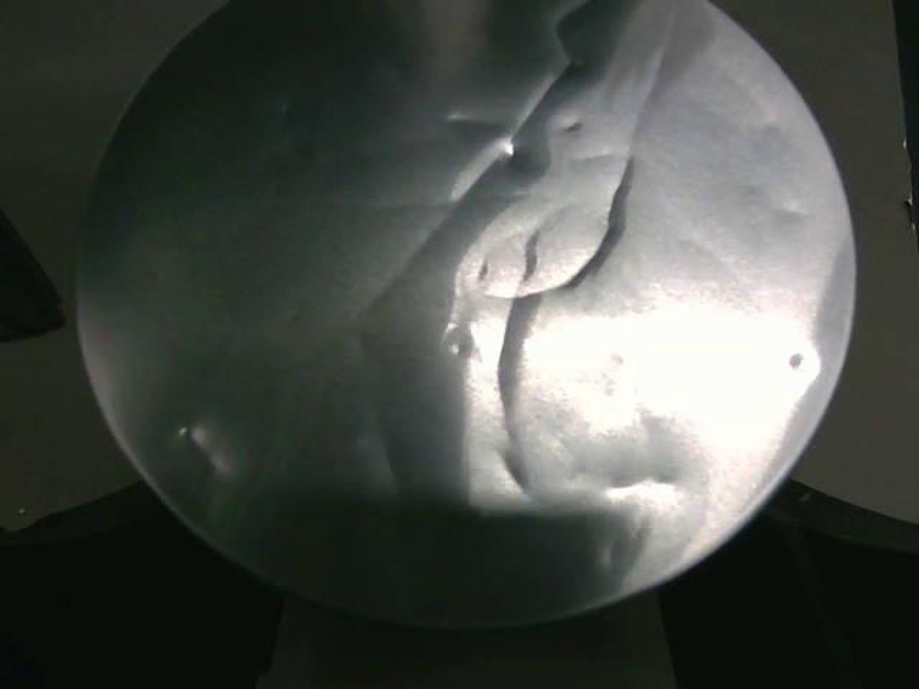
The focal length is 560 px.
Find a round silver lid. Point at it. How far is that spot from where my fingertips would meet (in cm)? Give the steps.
Where the fingertips would meet: pixel (470, 417), depth ≈ 14.9 cm
Round silver lid: pixel (467, 293), depth ≈ 5.9 cm
Ahead = object depth - fingertip depth = 5.9 - 14.9 = -9.0 cm
Right of the fingertips ≈ -0.1 cm
Down from the fingertips ≈ -2.5 cm
Total distance = √(ahead² + right² + down²) = √((-9.0)² + (-0.1)² + (-2.5)²) = 9.3 cm
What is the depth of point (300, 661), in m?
0.137
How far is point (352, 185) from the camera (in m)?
0.063
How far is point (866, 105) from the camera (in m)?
0.183
